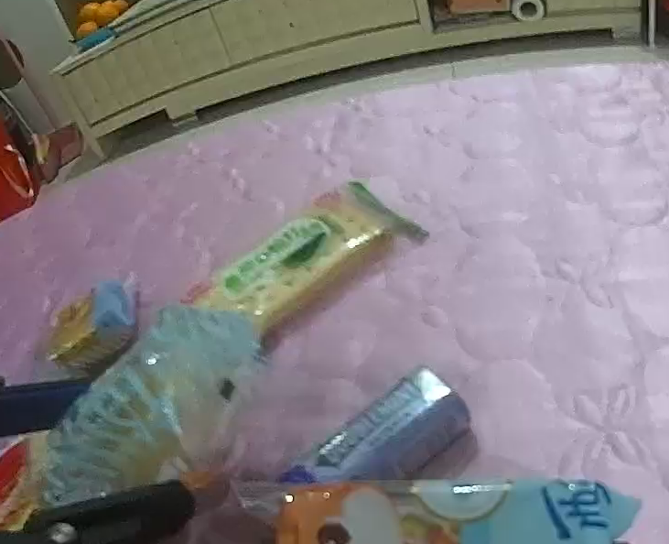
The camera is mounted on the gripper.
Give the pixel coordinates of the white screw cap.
can't see any white screw cap
